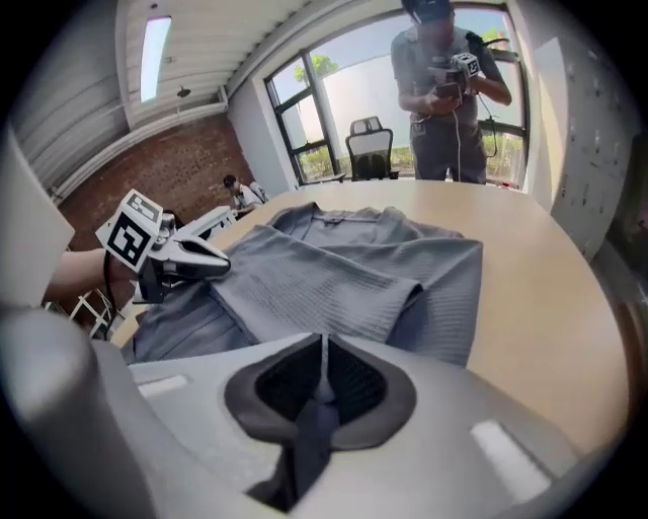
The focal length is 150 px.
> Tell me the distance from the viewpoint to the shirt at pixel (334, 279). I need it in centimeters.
18.6 cm
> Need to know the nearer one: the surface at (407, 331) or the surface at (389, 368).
the surface at (389, 368)
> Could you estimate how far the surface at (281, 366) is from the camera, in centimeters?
7.1 cm
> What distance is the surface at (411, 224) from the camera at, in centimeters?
21.1 cm
